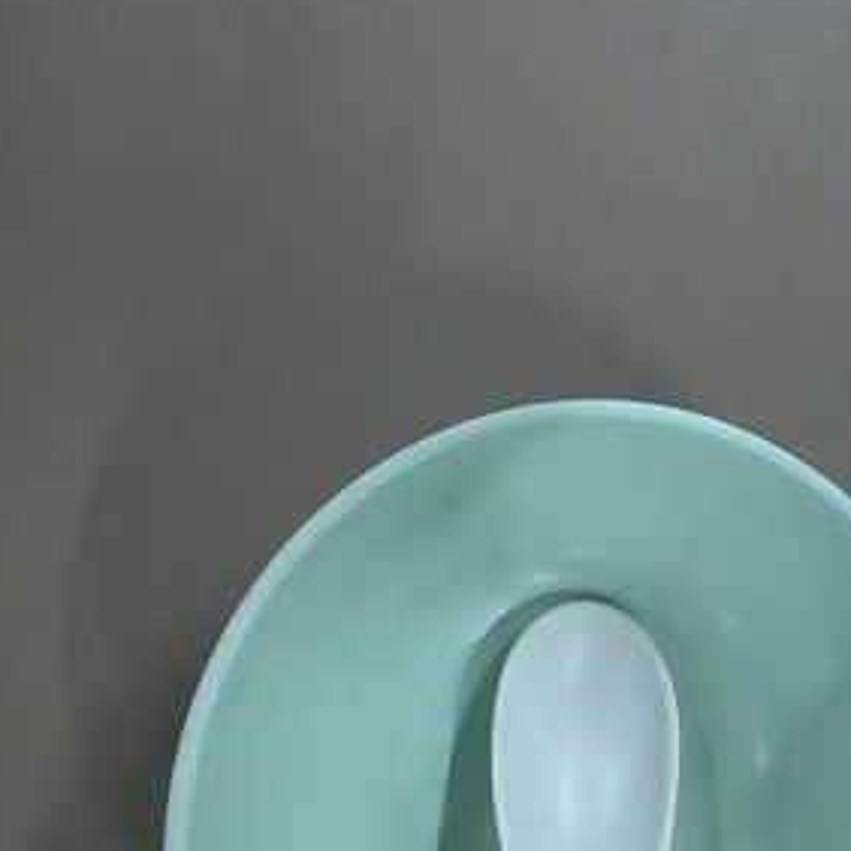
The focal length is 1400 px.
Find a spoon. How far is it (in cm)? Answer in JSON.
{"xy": [589, 710], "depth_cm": 26.4}
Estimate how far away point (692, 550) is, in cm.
25.9
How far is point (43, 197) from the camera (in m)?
0.271
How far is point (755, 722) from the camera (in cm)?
26.8
